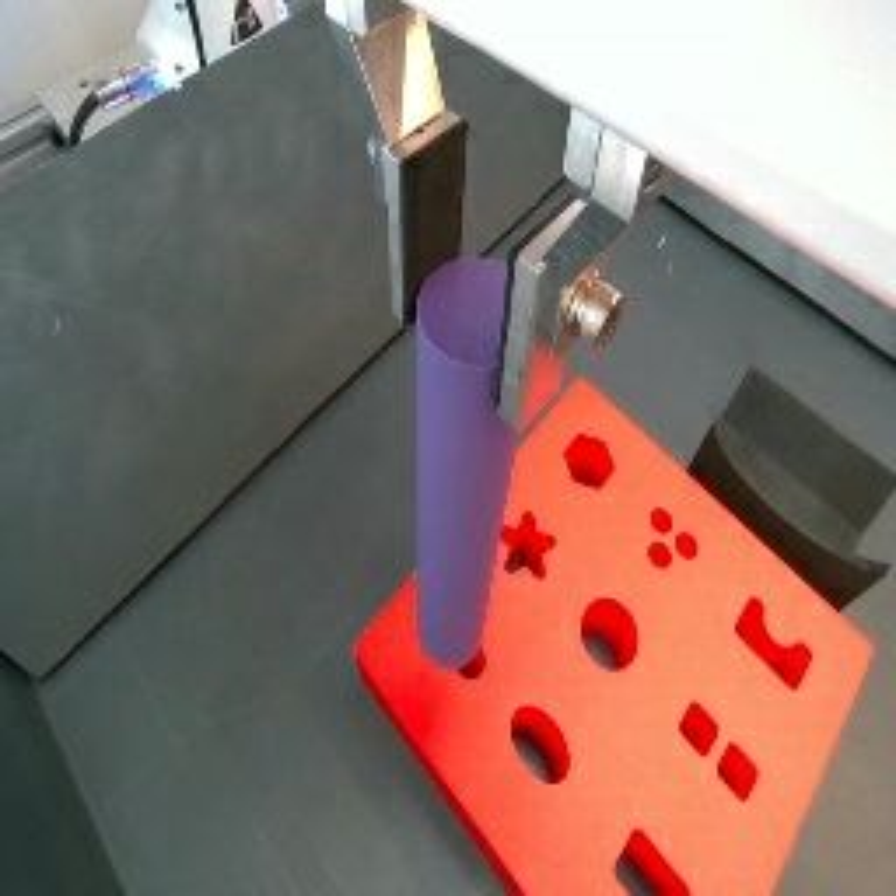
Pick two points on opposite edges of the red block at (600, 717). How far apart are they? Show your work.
Real size ≈ 23.3 cm
Opposite edges: (484, 845), (760, 543)
Size in pixels = √((760 − 484)² + (845 − 543)²) = 409 px
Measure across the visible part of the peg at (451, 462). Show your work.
Real size ≈ 3.1 cm
Opposite edges: (418, 462), (509, 462)
Size in pixels = 509 − 418 = 91 px
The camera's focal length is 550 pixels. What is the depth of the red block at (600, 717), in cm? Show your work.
Depth = focal length × real size / size in pixels = 550 × 23.3 / 409 = 31.3 cm
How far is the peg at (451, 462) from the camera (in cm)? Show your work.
Depth = focal length × real size / size in pixels = 550 × 3.1 / 91 = 18.7 cm
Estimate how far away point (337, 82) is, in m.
0.454
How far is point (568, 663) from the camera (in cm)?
33.2
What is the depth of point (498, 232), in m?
0.548
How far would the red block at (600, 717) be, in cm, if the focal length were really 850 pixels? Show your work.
Depth = focal length × real size / size in pixels = 850 × 23.3 / 409 = 48.4 cm
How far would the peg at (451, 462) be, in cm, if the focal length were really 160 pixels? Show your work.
Depth = focal length × real size / size in pixels = 160 × 3.1 / 91 = 5.5 cm
